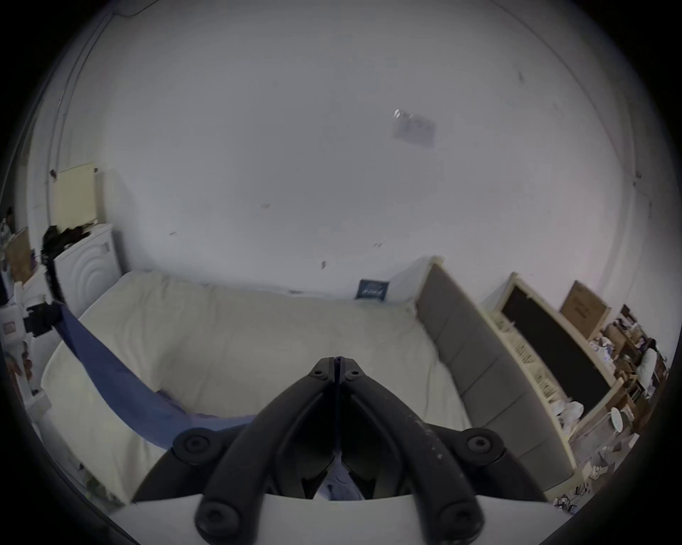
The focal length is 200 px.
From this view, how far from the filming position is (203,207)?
910 mm

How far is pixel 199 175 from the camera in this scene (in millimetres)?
828

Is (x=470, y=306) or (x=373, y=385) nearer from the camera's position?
(x=373, y=385)

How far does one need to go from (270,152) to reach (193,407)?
1.092 m

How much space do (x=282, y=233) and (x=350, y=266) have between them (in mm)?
415

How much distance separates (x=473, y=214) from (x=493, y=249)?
33.0cm

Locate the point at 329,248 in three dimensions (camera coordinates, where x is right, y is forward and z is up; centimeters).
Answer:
(-6.5, 106.6, 13.3)

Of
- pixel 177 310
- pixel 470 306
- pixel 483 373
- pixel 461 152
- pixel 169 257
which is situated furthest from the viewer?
pixel 169 257

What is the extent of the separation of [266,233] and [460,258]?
116.4cm

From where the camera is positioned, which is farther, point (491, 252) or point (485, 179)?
point (491, 252)

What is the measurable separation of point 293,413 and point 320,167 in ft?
3.255

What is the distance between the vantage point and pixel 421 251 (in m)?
1.103

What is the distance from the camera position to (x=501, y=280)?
124.1 cm

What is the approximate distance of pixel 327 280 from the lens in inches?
45.32

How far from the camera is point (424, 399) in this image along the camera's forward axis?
0.601 metres

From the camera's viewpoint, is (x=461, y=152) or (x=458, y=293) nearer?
(x=458, y=293)

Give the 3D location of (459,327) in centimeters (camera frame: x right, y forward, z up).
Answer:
(47.8, 71.0, -22.0)

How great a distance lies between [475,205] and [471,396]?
3.312 ft

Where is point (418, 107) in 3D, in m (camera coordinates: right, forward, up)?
(0.384, 0.733, 0.828)

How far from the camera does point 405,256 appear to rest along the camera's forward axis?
1113mm

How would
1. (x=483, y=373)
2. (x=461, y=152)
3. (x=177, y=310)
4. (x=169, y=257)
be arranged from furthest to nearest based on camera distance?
(x=169, y=257)
(x=461, y=152)
(x=177, y=310)
(x=483, y=373)

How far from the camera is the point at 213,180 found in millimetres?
852

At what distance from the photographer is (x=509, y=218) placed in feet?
3.329
